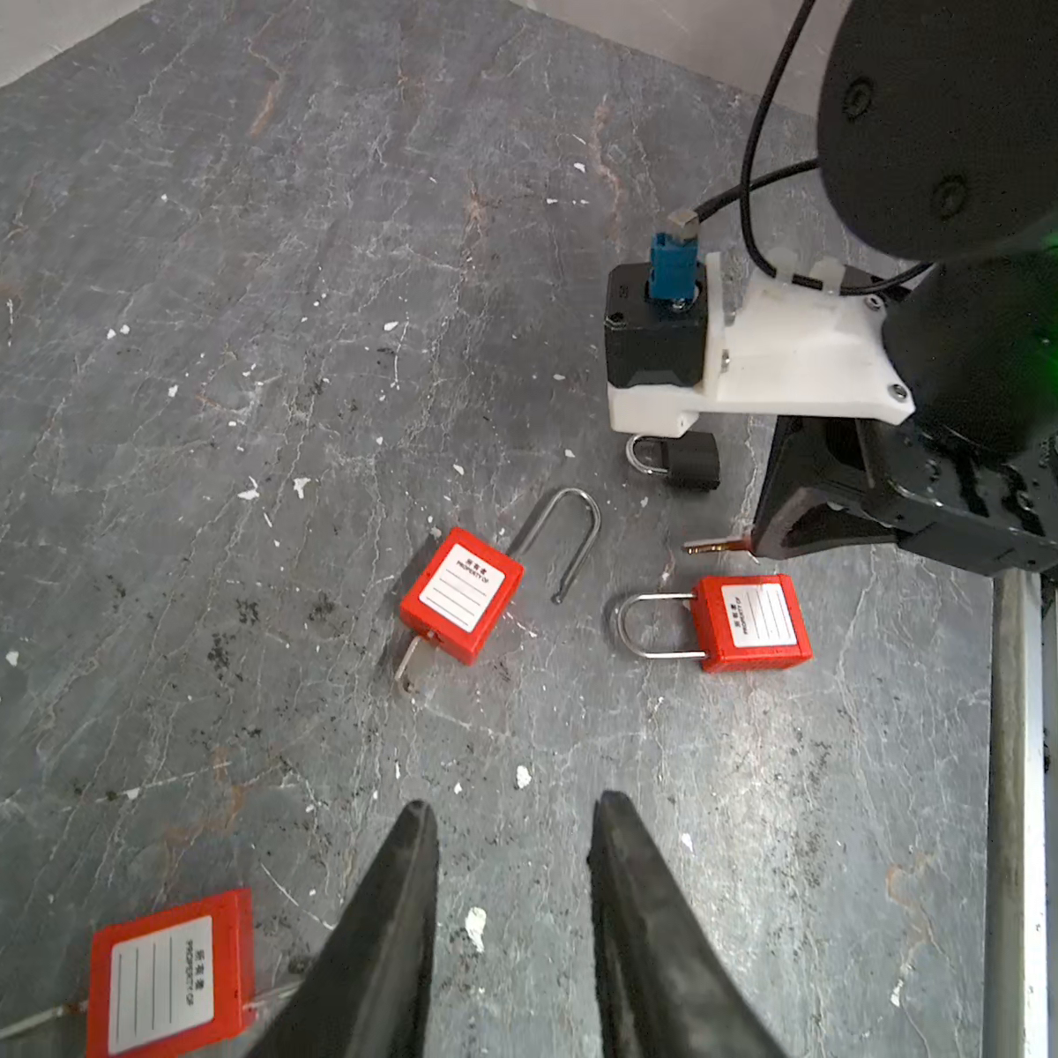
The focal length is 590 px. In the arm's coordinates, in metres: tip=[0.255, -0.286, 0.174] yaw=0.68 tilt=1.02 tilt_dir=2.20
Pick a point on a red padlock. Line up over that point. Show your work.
Red padlock: at (748, 622)
Spot straight below the gripper: (477, 873)
Gap right in the picture ~ 0.121 m
Gap up in the picture ~ 0.091 m
Picture right, in the arm's axes = (cos(yaw), sin(yaw)) = (cos(0.68), sin(0.68)) = (0.778, 0.629)
Picture up, in the arm's axes = (-sin(yaw), cos(yaw)) = (-0.629, 0.778)
Move = gap right * picture right + gap up * picture up = 0.121 * (0.778, 0.629) + 0.091 * (-0.629, 0.778) = (0.037, 0.147) m
New position = tip + move = (0.255, -0.286) + (0.037, 0.147) = (0.292, -0.139) m
Length of the move = sqrt(0.037**2 + 0.147**2) = 0.152 m
Already lined up (within 0.02 m)? 0.152 >= 0.02, so no
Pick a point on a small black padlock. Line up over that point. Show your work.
Small black padlock: at (689, 465)
Spot straight below the gripper: (477, 873)
Gap right in the picture ~ 0.109 m
Gap up in the picture ~ 0.177 m
Picture right, in the arm's axes = (cos(yaw), sin(yaw)) = (cos(0.68), sin(0.68)) = (0.778, 0.629)
Picture up, in the arm's axes = (-sin(yaw), cos(yaw)) = (-0.629, 0.778)
Move = gap right * picture right + gap up * picture up = 0.109 * (0.778, 0.629) + 0.177 * (-0.629, 0.778) = (-0.027, 0.206) m
New position = tip + move = (0.255, -0.286) + (-0.027, 0.206) = (0.228, -0.080) m
Length of the move = sqrt((-0.027)**2 + 0.206**2) = 0.208 m
Already lined up (within 0.02 m)? 0.208 >= 0.02, so no
